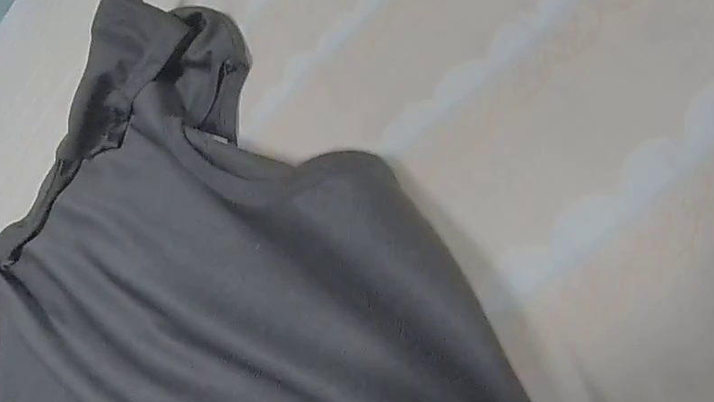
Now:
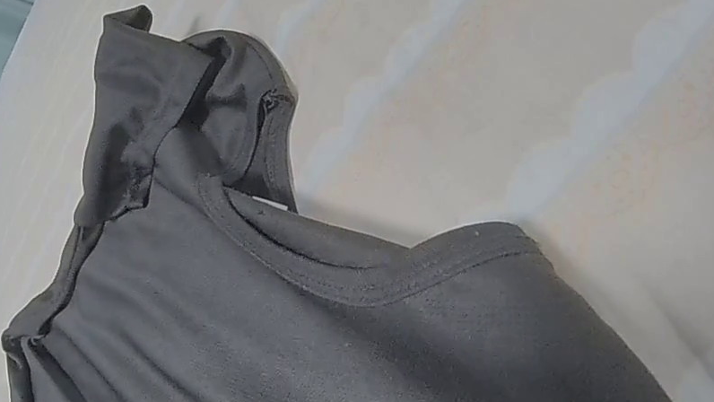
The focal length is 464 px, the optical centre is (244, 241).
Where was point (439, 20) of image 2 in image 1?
[361, 13]
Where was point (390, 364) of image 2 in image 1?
[285, 256]
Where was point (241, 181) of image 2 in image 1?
[200, 125]
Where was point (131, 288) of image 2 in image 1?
[97, 213]
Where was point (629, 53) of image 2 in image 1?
[485, 44]
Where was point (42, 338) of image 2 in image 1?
[12, 264]
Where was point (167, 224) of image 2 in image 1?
[136, 161]
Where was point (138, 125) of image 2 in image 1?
[122, 75]
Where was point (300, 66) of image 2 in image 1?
[257, 41]
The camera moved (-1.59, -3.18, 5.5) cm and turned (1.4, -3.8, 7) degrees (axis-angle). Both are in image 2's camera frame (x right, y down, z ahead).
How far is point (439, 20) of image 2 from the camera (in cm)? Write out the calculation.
Same point in image 1: (361, 13)
Lens distortion: too large to triangulate
Depth by eye ≈ 16.2 cm
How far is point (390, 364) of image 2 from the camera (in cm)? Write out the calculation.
Same point in image 1: (285, 256)
Lens distortion: small
Corrected for the turn = (285, 256) rotated by (-1.4, 3.8, -7) degrees = (318, 260)
Disparity in y = 260 - 364 = -104 px
Pixels from centre = 260 - 241 = 19 px
Depth = (focal length * move down - pixels from centre * move ahead) / disparity = (464 * (-3.18) - 19 * 5.5) / (-104) = (-1475.52 - 104.5) / (-104) = -1580.02 / (-104) = 15.2 cm
